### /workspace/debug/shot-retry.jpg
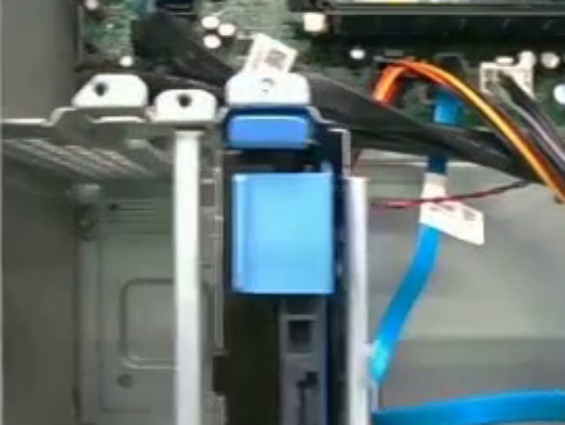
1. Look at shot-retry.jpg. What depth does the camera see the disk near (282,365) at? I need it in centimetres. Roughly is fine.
18 centimetres
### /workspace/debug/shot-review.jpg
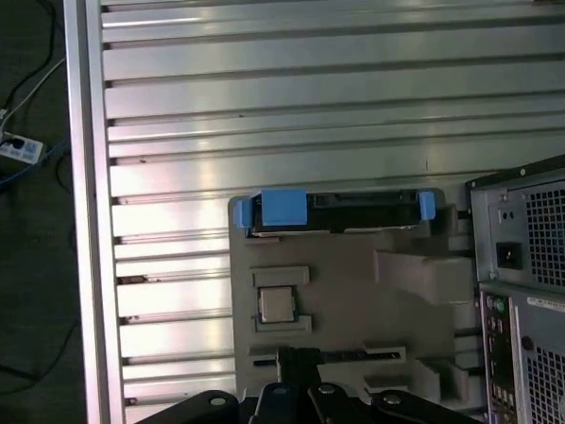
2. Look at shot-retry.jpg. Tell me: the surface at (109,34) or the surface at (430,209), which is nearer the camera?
the surface at (430,209)
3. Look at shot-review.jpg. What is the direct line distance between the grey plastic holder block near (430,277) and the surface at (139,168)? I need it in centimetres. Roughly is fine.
29 centimetres
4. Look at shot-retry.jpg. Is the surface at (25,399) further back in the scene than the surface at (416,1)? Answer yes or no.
no
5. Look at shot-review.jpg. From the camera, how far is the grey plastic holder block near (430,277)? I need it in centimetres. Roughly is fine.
23 centimetres
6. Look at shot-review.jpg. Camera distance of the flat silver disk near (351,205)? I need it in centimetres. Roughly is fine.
22 centimetres
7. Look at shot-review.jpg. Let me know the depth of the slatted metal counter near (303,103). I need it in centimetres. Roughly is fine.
39 centimetres
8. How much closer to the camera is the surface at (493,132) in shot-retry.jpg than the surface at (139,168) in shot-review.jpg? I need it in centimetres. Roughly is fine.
10 centimetres
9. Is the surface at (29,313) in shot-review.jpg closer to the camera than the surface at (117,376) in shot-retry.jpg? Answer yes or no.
no
